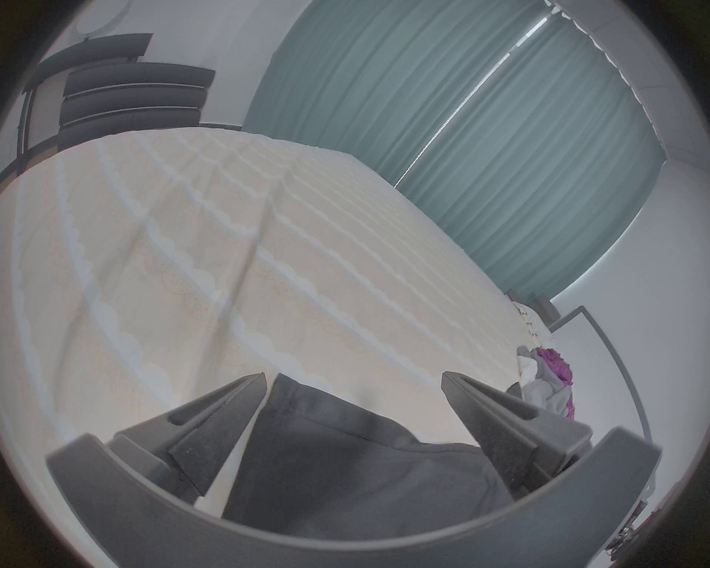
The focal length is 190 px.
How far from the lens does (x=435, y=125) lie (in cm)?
100.9

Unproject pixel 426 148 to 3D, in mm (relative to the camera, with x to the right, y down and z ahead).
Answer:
(499, -934, 1108)

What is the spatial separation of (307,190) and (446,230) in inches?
50.35

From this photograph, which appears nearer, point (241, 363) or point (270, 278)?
point (241, 363)

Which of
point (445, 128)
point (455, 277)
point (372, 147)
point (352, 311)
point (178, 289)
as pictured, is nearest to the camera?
point (178, 289)

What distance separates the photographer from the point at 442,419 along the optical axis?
179 millimetres

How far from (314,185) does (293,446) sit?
0.434 m

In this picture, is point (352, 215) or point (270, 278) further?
point (352, 215)

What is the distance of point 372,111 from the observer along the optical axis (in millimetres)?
1088

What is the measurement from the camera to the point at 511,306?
1.028 metres

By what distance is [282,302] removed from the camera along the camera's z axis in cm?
16.9

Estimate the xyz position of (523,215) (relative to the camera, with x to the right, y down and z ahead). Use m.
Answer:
(1.248, -0.498, 1.075)

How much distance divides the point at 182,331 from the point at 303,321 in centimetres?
9.9

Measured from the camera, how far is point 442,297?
1.281ft

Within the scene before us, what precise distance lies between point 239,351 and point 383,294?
0.197 m

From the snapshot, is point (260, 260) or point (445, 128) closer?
point (260, 260)

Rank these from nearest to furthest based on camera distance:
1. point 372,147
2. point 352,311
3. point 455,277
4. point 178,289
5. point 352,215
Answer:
point 178,289, point 352,311, point 352,215, point 455,277, point 372,147

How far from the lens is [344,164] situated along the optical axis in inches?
29.25

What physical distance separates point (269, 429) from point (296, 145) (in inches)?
29.93

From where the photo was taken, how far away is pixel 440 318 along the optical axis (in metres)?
0.326

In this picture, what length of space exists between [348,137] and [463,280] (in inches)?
52.22

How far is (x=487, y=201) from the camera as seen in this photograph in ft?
3.723

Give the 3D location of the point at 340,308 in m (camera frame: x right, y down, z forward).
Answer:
(-0.015, 0.028, 0.206)
